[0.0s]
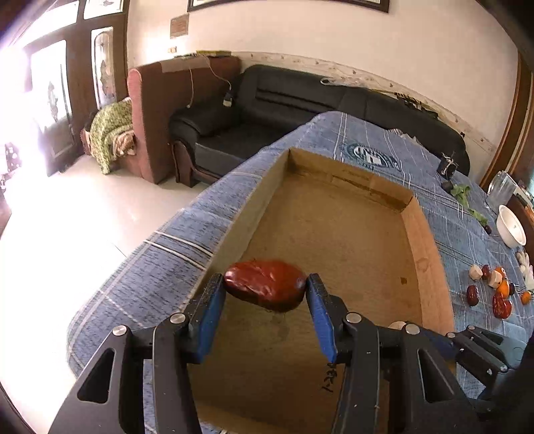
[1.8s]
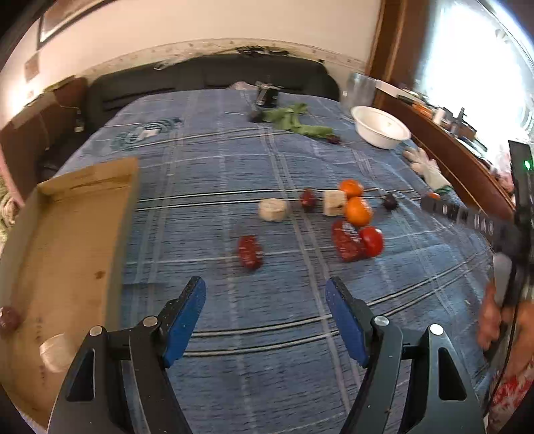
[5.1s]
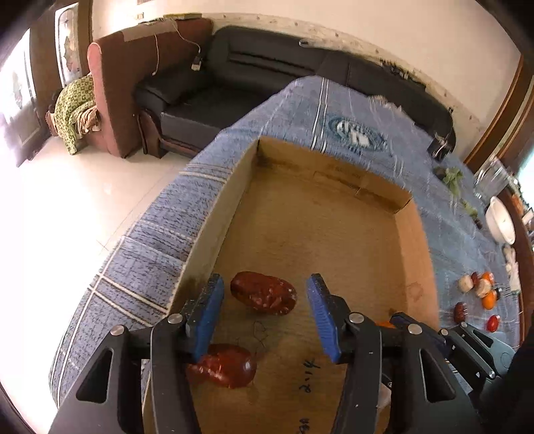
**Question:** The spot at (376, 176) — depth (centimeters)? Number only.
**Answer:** 20.4

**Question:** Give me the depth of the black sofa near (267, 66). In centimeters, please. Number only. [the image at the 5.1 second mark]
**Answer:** 100.7

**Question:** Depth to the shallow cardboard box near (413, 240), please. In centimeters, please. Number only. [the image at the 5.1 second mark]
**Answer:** 18.4

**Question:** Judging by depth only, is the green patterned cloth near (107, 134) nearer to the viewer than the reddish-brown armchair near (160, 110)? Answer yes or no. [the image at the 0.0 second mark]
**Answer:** No.

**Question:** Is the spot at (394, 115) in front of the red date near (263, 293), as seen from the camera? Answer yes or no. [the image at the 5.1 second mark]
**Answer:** No.

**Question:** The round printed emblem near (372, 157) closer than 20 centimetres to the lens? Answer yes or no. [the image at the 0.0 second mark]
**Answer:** No.

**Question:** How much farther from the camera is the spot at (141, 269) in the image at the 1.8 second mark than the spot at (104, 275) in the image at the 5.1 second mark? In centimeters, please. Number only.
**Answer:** 3.0

